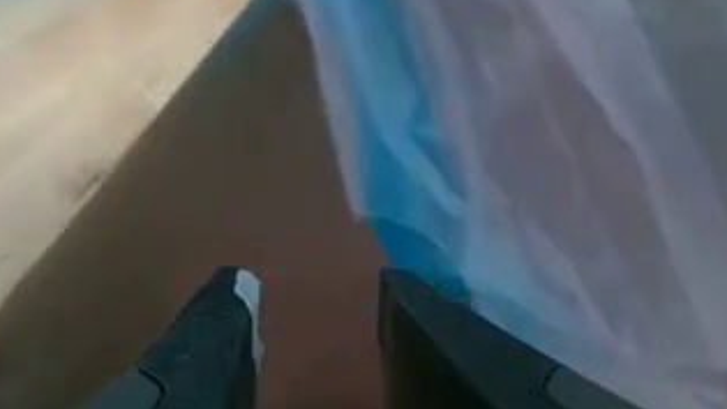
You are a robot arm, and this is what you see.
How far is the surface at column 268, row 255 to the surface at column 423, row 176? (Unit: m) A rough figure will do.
0.05 meters

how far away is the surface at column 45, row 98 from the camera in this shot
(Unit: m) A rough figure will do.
0.33 meters

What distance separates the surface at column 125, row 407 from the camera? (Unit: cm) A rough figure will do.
6 centimeters

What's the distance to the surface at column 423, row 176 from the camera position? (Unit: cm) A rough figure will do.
12 centimeters

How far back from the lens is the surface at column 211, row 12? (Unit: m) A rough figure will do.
0.51 meters

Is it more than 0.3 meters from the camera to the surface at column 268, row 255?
no

